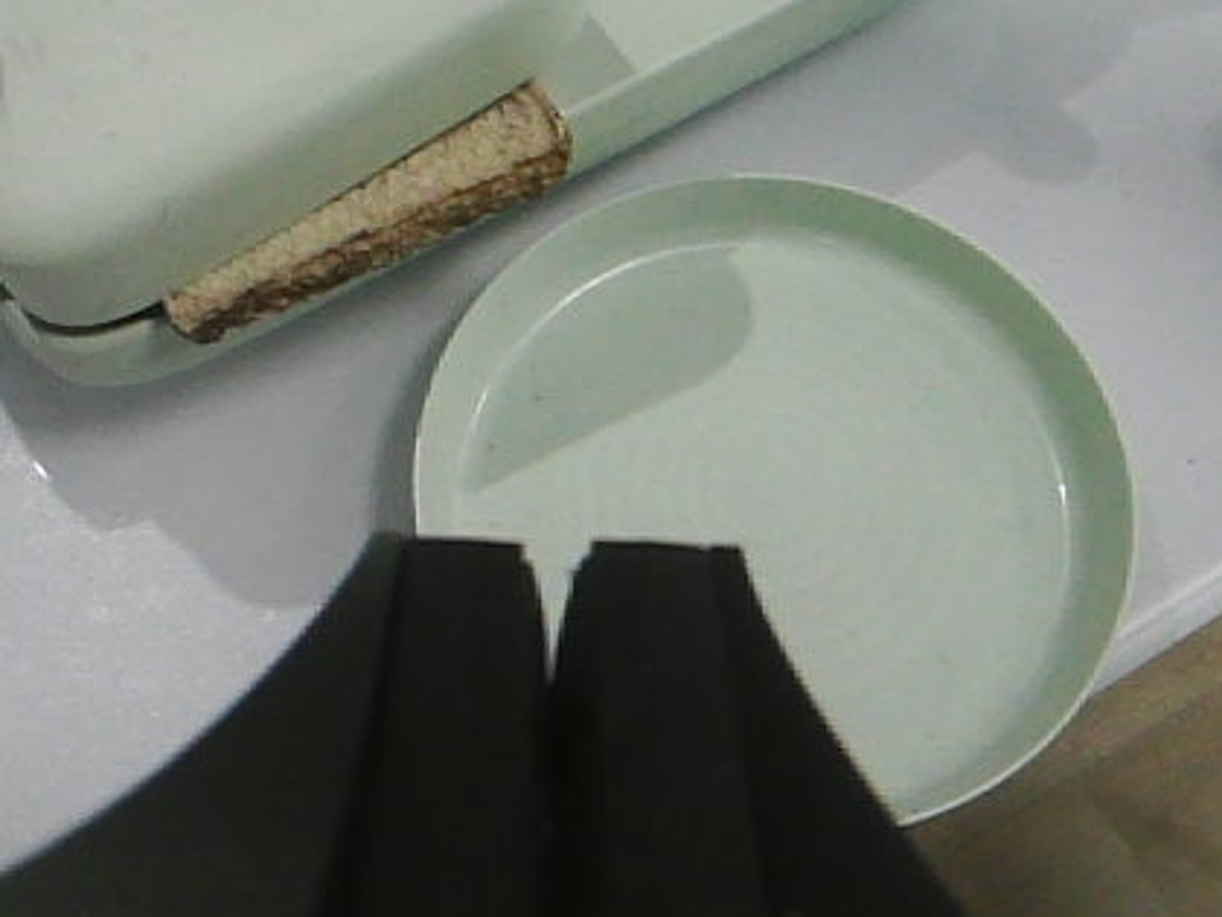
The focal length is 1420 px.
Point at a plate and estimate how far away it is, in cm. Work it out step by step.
Pixel: (781, 368)
Edge pixels: (498, 279), (1110, 633)
Size in the image = sqrt((1110 - 498)^2 + (633 - 279)^2) = 707 px
Real size ≈ 18.1 cm
Distance from the camera = focal length * real size / size in the image = 1420 * 18.1 / 707 = 36.4 cm
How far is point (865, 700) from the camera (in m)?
0.354
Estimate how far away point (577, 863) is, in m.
0.078
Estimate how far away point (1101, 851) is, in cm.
109.1
